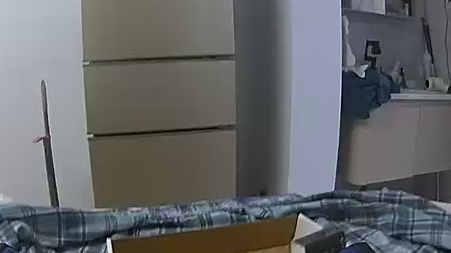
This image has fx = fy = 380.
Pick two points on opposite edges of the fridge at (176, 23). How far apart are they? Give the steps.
Actual size ≈ 51.0 cm
Endpoints: (82, 27), (232, 21)
Size in the image = √((232 - 82)² + (27 - 21)²) = 150 px
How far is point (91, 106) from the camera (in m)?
1.247
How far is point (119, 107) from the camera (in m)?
1.264
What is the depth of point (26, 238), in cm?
42.4
